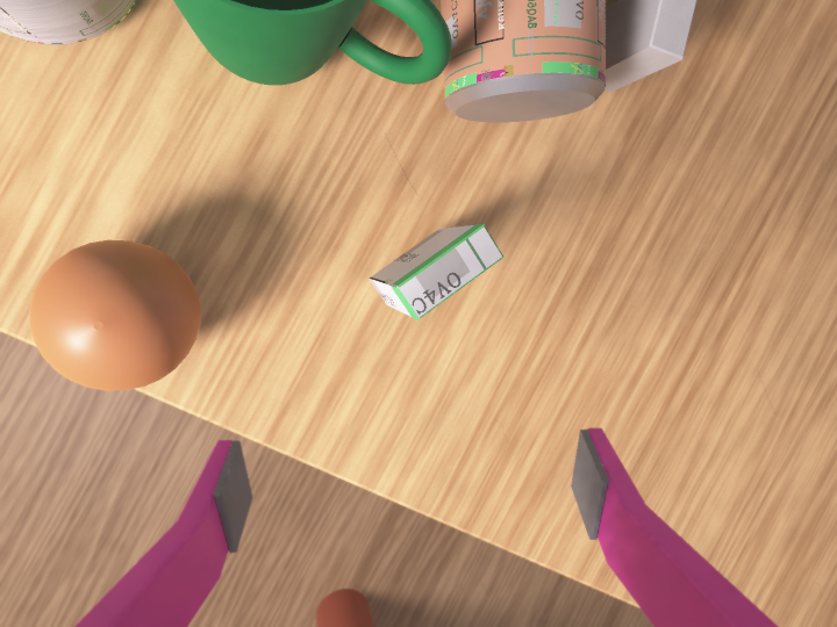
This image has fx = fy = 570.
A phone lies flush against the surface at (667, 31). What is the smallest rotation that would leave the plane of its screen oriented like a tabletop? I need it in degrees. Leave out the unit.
0
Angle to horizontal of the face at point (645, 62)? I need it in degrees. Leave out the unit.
90
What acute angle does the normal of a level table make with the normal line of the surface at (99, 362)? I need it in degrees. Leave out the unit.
28
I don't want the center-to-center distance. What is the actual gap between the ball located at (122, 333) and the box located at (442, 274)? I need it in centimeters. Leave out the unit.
7.2
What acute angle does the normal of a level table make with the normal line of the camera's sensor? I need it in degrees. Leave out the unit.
16
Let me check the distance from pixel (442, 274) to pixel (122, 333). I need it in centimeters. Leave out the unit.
11.2
